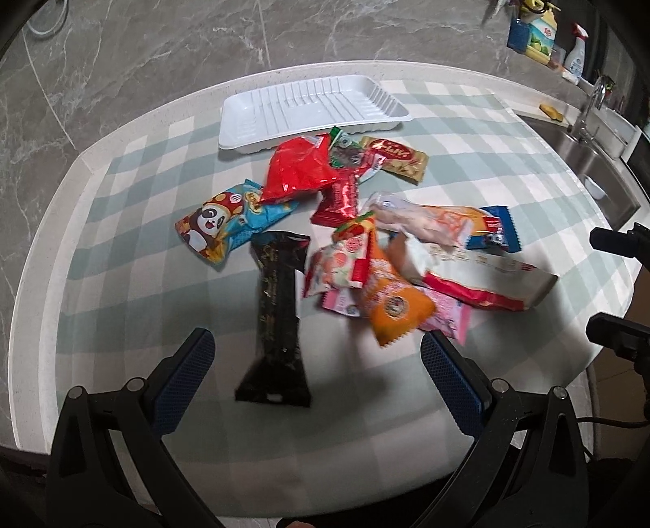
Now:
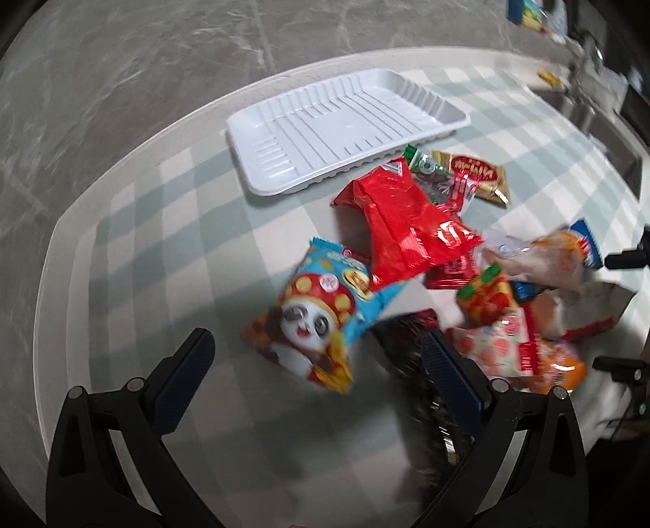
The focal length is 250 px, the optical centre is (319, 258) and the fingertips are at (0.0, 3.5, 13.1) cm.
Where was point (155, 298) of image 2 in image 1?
[137, 211]
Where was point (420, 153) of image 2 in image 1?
[343, 132]
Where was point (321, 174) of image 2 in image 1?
[268, 140]
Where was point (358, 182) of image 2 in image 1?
[282, 144]
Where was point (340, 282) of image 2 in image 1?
[242, 198]
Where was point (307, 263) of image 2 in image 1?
[230, 189]
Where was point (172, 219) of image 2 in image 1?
[166, 162]
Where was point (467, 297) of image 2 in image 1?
[340, 232]
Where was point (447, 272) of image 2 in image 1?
[327, 210]
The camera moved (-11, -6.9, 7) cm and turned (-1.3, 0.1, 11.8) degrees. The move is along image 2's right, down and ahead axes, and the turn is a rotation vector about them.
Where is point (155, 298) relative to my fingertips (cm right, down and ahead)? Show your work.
Same point in image 1: (137, 211)
Lens distortion: too large to triangulate
Depth ~ 23.3 cm
Right of the camera ~ -18.4 cm
Down from the camera ~ 4.4 cm
From the fingertips = (right, down, depth) - fingertips = (-18.4, 4.4, 23.3) - (0.0, 3.5, 13.1) = (-18.4, 0.9, 10.2) cm
Would the fingertips close on that exact spot? no
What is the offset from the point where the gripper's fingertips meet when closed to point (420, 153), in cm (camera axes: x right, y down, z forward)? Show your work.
Same point in image 1: (343, 132)
Lens distortion: too large to triangulate
Depth ~ 23.4 cm
Right of the camera ~ 10.8 cm
Down from the camera ~ -11.3 cm
From the fingertips = (right, down, depth) - fingertips = (10.8, -11.3, 23.4) - (0.0, 3.5, 13.1) = (10.8, -14.8, 10.3) cm
Would the fingertips close on that exact spot? no
